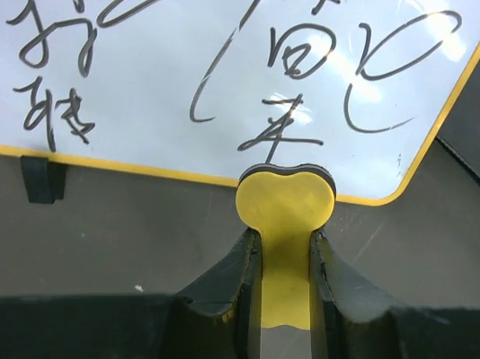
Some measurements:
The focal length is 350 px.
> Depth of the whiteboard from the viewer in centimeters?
That's 20cm.
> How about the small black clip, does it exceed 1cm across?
Yes
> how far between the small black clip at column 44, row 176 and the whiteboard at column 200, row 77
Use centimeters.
~11cm
